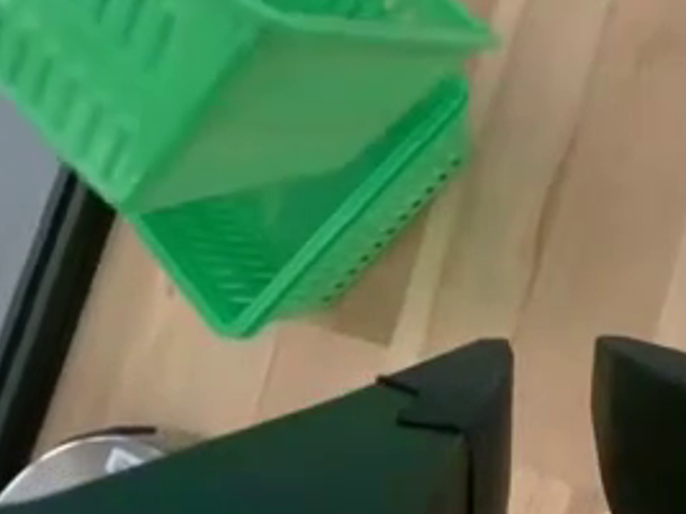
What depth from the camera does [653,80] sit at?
0.31 meters

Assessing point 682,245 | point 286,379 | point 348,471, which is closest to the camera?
point 348,471

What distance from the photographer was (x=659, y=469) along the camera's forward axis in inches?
3.01

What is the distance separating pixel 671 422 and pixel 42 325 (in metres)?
0.35

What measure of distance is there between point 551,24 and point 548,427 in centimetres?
16.2

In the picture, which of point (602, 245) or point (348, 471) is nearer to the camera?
point (348, 471)

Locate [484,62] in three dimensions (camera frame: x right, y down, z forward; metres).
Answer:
(0.060, -0.081, 0.343)

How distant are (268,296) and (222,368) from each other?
0.246ft

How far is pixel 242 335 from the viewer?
0.30m

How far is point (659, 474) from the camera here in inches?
3.00

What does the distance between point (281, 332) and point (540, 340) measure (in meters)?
0.11

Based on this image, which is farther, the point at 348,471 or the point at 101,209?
the point at 101,209

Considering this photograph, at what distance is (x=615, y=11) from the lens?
0.32m

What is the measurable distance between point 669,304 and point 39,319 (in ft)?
0.89

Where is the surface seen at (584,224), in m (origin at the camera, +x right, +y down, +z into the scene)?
(0.092, -0.012, 0.308)

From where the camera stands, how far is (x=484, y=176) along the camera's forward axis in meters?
0.33

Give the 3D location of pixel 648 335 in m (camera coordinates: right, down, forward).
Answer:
(0.110, 0.028, 0.287)

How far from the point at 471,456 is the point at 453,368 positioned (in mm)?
22

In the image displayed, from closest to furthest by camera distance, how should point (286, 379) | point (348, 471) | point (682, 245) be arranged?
point (348, 471), point (682, 245), point (286, 379)

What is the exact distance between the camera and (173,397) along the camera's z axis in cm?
36.8

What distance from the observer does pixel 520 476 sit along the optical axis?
0.29m

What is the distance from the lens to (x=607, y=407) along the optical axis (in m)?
0.09
